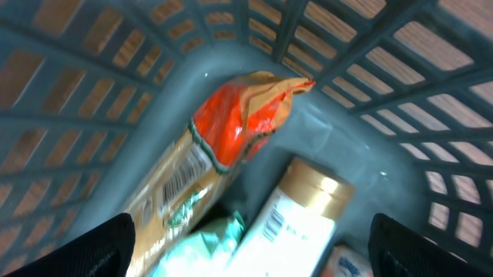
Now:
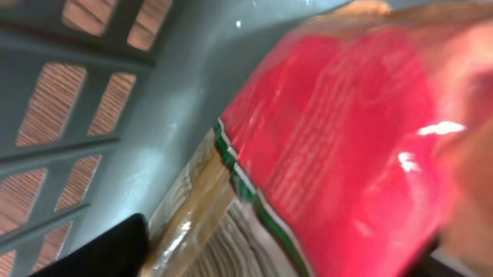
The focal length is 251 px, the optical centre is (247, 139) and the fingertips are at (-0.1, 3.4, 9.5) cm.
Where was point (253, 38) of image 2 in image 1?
[213, 82]
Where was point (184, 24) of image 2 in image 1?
[179, 72]
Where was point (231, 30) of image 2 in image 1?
[202, 77]
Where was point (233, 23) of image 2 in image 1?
[203, 74]
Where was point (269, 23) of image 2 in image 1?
[221, 75]
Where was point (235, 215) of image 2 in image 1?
[193, 150]
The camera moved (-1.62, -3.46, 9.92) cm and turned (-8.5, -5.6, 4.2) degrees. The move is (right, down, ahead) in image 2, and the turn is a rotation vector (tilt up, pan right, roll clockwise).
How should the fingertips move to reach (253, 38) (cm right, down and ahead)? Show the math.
Same point in image 1: (213, 82)
Lens distortion: small
With the camera's turn undone = (213, 82) rotated by (8.5, 5.6, -4.2) degrees = (231, 44)
Parallax in x = 231 - 253 = -22 px
Pixels from centre = 231 - 247 = -16 px
Depth = (focal length × move right - pixels from centre × move ahead) / parallax = (251 × (-1.62) - (-16) × 9.92) / (-22) = (-406.62 - (-158.72)) / (-22) = -247.9 / (-22) = 11.3 cm
Right of the camera = (x - centre x) × depth / focal length = (253 - 247) × 11.3 / 251 = 0.3 cm
Down from the camera = (y - centre y) × depth / focal length = (38 - 139) × 11.3 / 251 = -4.5 cm
From the fingertips = (right, down, depth) - fingertips = (0.3, -4.5, 11.3) - (-0.1, 3.4, 9.5) = (0.4, -7.9, 1.8) cm
Between the fingers? no
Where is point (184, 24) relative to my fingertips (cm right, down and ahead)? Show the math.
Same point in image 1: (179, 72)
Lens distortion: small, but the parallax is too slight for a reliable depth
Depth ≈ 10.1 cm
Right of the camera = (x - centre x) × depth / focal length = (184 - 247) × 10.1 / 251 = -2.5 cm
Down from the camera = (y - centre y) × depth / focal length = (24 - 139) × 10.1 / 251 = -4.6 cm
From the fingertips = (right, down, depth) - fingertips = (-2.5, -4.6, 10.1) - (-0.1, 3.4, 9.5) = (-2.4, -8.0, 0.6) cm
Between the fingers? no
